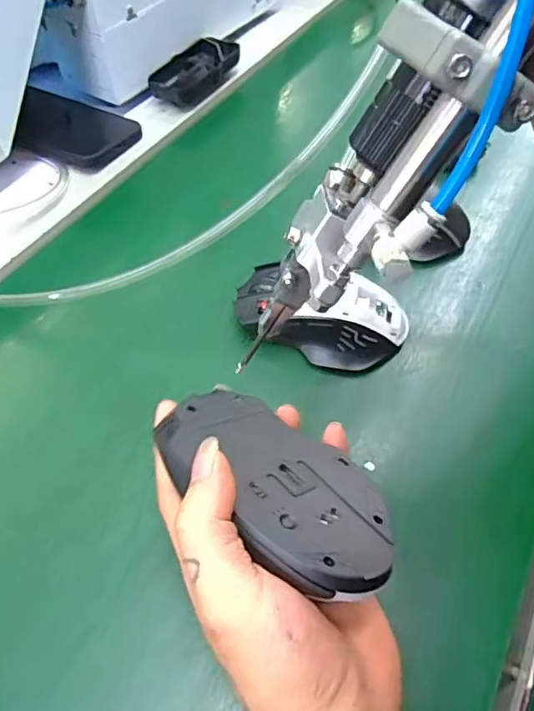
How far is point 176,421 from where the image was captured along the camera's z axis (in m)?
0.245

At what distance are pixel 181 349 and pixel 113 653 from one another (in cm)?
18.4

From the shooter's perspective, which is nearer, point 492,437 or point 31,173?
point 492,437

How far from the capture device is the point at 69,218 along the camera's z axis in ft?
1.488

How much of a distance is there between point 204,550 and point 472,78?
0.544 feet

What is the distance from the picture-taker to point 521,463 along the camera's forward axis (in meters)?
0.332

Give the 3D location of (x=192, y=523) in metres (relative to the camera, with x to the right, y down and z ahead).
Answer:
(-0.026, 0.059, 0.194)

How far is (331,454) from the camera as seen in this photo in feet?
0.849

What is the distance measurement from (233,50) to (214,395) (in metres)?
0.448

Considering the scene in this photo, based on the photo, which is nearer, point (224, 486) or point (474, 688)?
point (224, 486)

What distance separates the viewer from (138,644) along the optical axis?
276mm

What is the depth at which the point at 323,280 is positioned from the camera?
18.1 centimetres

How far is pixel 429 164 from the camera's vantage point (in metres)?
0.152

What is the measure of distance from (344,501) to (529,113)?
162 mm

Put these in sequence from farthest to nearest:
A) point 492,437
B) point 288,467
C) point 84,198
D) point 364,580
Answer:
point 84,198
point 492,437
point 288,467
point 364,580

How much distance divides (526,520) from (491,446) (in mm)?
46

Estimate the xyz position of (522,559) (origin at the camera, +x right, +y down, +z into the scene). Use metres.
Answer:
(0.140, 0.111, 0.302)

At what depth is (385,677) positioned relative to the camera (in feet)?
0.693

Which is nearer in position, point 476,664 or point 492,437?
point 476,664

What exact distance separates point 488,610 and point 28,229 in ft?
1.366

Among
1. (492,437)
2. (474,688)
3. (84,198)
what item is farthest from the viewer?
(84,198)

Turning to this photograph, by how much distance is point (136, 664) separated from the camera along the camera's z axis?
27.1cm

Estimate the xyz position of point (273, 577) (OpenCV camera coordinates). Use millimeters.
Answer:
(2, 80, 199)
